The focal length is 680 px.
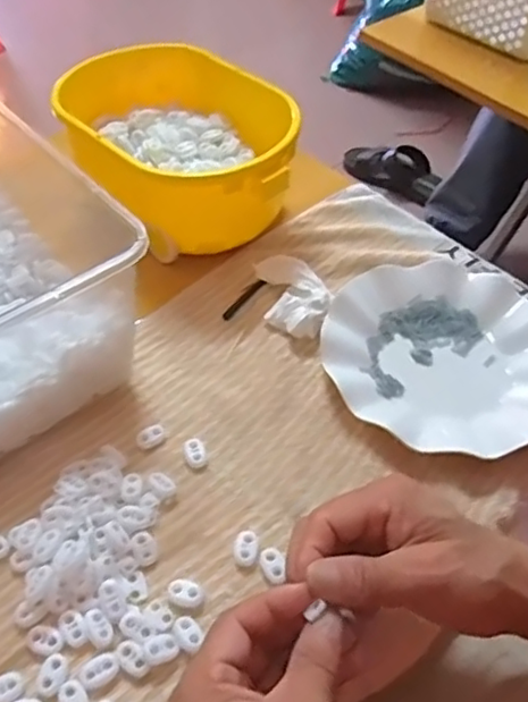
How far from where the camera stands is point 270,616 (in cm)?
33.7

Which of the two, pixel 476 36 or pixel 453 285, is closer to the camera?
pixel 453 285

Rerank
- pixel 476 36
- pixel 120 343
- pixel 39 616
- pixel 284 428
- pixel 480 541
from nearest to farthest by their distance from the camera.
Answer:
pixel 480 541, pixel 39 616, pixel 120 343, pixel 284 428, pixel 476 36

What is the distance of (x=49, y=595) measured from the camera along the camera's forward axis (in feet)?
1.340

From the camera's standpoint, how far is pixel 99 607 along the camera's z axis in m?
0.407

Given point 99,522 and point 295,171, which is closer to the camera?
point 99,522

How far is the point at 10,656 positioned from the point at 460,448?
1.036 feet

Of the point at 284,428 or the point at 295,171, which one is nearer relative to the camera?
the point at 284,428

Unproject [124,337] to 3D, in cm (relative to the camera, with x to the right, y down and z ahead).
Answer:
(-9.4, -0.9, 45.6)

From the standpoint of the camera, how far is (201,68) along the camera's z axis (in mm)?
648

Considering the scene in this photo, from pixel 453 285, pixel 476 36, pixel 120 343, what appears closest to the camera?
pixel 120 343

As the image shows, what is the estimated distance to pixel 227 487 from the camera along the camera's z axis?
1.533 ft

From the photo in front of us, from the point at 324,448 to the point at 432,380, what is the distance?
0.102 metres

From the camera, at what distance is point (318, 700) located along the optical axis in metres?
0.305

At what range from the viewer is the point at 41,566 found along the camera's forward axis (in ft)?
1.361

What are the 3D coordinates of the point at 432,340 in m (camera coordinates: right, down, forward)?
(0.133, -0.008, 0.553)

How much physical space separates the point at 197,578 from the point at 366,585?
0.127 m

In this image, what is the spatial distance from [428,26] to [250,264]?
540 millimetres

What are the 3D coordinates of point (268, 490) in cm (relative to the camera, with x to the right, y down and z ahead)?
(0.3, 9.5, 46.7)

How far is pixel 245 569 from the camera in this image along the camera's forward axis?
432mm

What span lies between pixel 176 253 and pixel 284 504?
254mm

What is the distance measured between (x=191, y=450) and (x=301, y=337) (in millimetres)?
131

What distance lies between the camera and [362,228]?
2.133 ft
